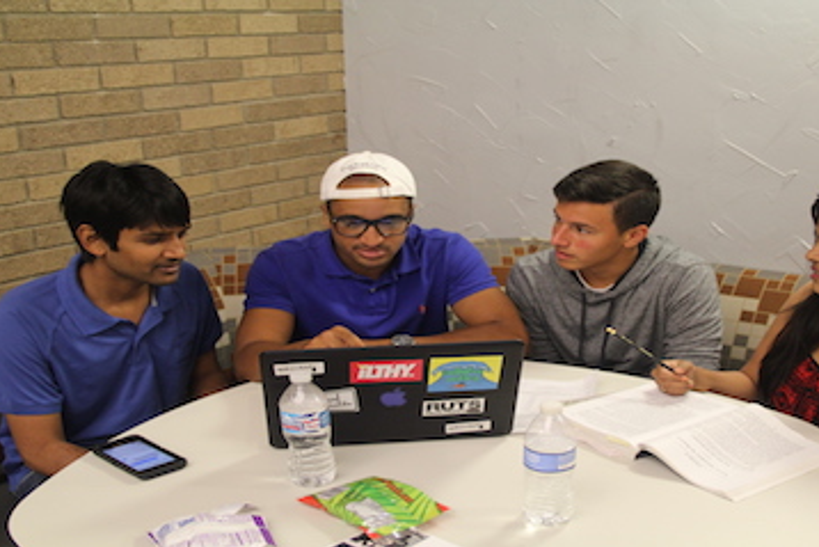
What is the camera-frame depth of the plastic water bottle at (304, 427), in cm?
149.0
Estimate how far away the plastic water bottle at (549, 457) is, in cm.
138.5
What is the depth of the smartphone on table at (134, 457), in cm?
158.6
